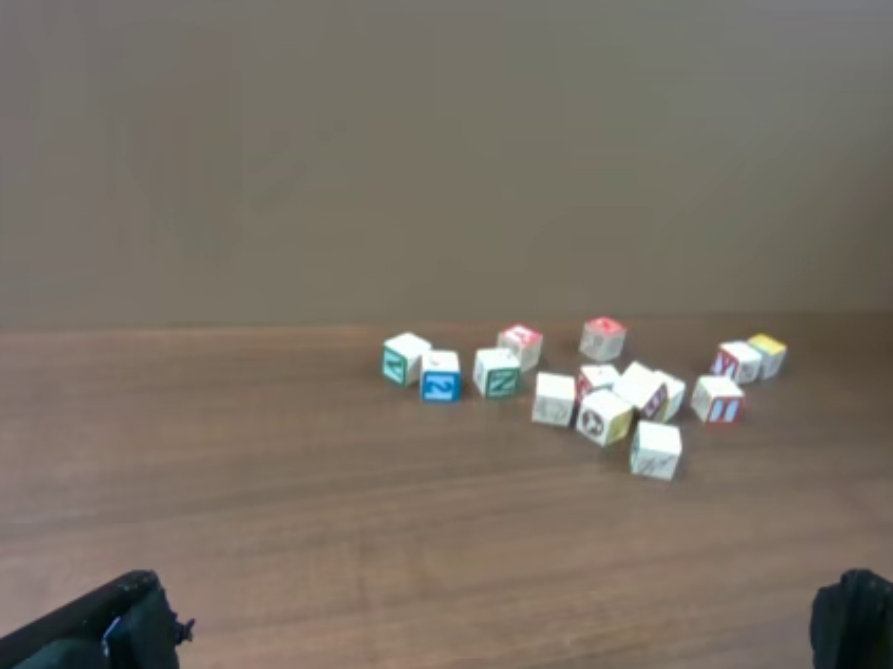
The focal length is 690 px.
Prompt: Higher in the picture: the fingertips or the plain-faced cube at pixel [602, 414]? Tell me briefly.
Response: The plain-faced cube at pixel [602, 414] is higher in the picture.

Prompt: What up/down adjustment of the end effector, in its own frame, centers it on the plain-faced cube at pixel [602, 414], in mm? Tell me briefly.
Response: It's 194 mm down in the gripper's frame.

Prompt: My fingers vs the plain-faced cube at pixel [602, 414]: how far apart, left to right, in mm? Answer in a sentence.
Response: Laterally, the plain-faced cube at pixel [602, 414] lies away from the gripper tips by 75 mm right.

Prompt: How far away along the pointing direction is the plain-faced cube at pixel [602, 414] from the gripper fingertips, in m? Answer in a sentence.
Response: In the gripper's forward direction, the gap from the tips to the plain-faced cube at pixel [602, 414] measures 0.387 m.

